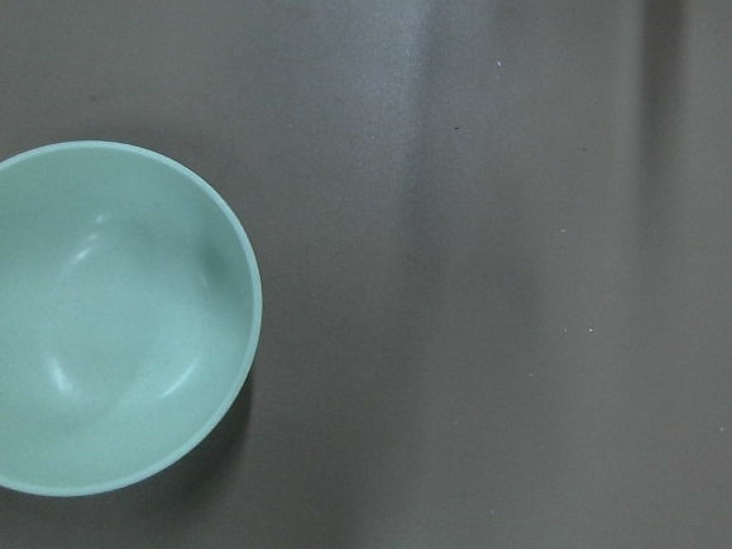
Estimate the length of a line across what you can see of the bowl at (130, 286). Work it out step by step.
Actual span ≈ 13.0 cm
Edges: (130, 146), (130, 483)
Span in pixels = 483 − 146 = 337 px
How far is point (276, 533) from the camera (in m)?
0.269
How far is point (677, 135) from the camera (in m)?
0.318
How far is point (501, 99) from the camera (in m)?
0.313
